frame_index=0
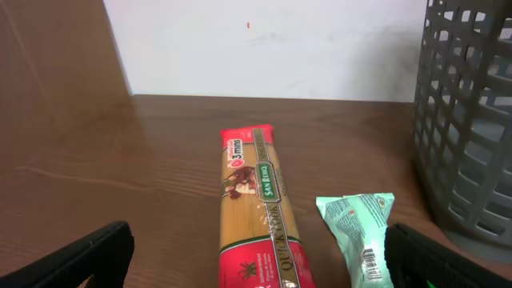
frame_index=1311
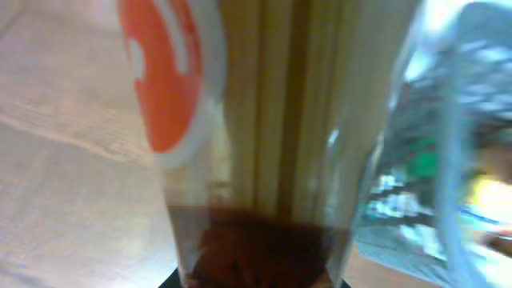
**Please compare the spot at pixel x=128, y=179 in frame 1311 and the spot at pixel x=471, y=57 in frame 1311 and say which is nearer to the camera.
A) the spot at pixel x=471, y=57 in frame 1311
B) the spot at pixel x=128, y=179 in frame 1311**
A)

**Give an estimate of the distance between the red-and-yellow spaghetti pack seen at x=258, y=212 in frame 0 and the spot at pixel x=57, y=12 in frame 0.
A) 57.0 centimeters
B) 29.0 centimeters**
A)

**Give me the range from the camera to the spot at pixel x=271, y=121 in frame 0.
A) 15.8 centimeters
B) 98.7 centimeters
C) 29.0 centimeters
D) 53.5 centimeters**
D)

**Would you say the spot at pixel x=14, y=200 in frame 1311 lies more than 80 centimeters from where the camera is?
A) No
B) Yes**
A)

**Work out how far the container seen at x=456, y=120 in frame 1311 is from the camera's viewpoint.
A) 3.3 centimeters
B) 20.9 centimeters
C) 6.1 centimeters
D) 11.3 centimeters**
B)

